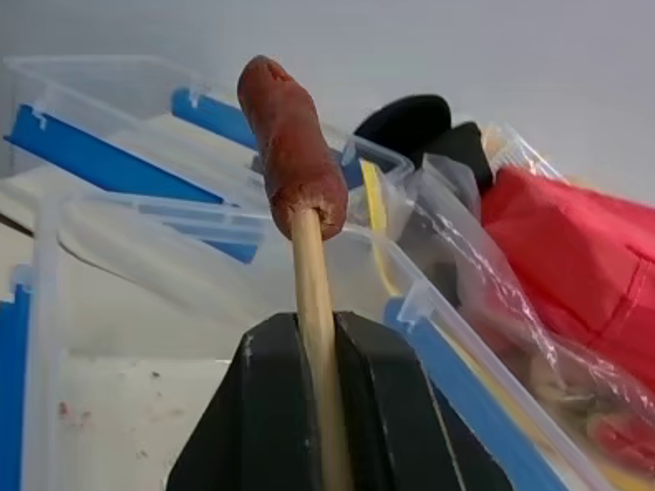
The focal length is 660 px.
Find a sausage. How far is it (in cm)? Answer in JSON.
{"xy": [304, 176], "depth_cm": 12.0}
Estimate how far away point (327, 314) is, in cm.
9.2
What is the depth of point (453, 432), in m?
0.07
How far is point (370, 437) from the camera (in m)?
0.07
